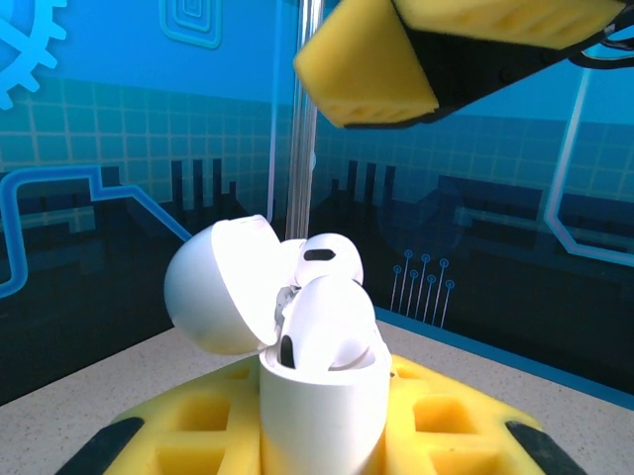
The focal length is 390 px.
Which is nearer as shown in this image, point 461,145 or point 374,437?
point 374,437

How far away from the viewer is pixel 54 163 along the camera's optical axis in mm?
483

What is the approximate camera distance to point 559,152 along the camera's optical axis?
606 mm

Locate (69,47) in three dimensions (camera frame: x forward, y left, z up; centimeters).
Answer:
(47.0, 30.5, 23.4)

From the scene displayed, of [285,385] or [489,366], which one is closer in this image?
[285,385]

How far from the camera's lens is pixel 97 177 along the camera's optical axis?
530 mm

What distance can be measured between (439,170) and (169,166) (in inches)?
18.73

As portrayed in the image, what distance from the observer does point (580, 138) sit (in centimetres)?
58.7

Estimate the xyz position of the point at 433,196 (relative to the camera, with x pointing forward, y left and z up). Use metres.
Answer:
(0.734, -0.222, 0.077)

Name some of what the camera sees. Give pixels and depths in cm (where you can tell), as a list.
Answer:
- lid [213,287]
- white charging case [322,406]: 5.9 cm

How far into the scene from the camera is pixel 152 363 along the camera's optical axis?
587mm

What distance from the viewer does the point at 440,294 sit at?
762 mm

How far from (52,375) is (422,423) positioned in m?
0.623

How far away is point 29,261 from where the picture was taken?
0.481 metres

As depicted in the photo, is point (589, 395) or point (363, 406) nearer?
point (363, 406)

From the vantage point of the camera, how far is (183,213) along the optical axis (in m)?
0.662

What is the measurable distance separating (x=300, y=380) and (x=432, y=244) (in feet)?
2.395

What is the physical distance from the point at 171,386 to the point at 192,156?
36.5 centimetres
